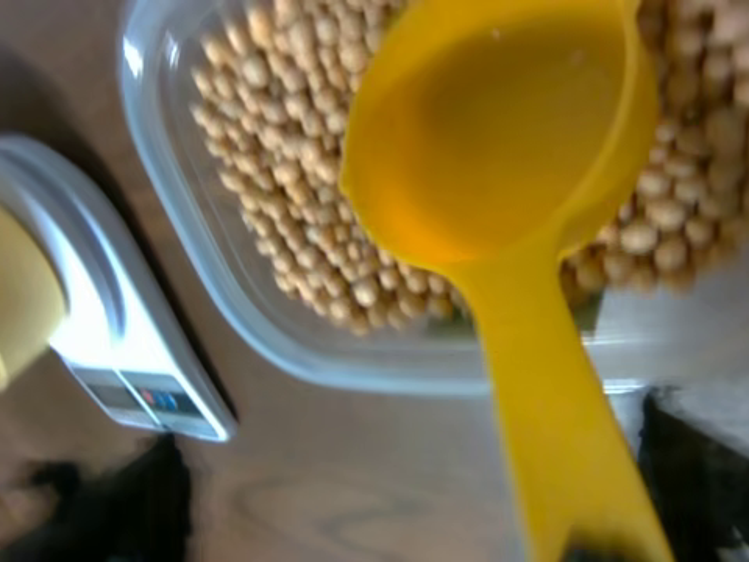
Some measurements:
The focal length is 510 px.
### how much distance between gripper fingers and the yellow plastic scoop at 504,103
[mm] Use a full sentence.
From the end effector fingertips to the yellow plastic scoop at 504,103 it is 79 mm.

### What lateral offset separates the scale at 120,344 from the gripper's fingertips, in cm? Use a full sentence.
The arm's lateral step to align the jaws with the scale at 120,344 is 17.5 cm left.

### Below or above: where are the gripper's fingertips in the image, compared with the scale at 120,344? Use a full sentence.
The gripper's fingertips appear below the scale at 120,344 in the image.

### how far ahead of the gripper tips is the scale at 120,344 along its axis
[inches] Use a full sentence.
Along where the gripper points, the separation between its tips and the scale at 120,344 is 7.9 in.

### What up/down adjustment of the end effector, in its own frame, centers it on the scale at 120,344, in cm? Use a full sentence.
For the arm to point straight at the scale at 120,344, its up/down shift in the gripper frame is 10.0 cm down.

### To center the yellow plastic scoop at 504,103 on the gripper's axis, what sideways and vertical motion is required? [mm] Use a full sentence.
The alignment correction needed for the yellow plastic scoop at 504,103 in the gripper's frame is 24 mm right and 60 mm up.

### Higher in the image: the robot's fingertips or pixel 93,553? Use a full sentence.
The robot's fingertips are higher in the image.

